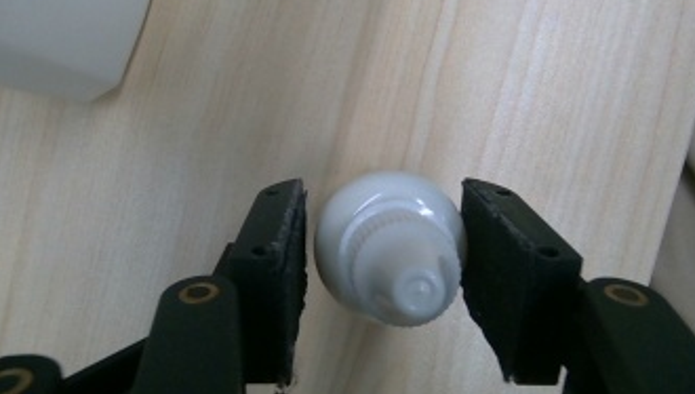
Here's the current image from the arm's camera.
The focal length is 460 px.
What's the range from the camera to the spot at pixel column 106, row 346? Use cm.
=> Around 14.3 centimetres.
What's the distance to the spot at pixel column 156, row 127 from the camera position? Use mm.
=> Around 139 millimetres.
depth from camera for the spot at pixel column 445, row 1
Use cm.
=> Around 13.7 centimetres.
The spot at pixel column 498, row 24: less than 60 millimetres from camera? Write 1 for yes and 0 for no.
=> 0
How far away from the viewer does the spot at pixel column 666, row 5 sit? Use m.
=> Around 0.138 metres.
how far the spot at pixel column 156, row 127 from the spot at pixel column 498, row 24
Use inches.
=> Around 4.3 inches.
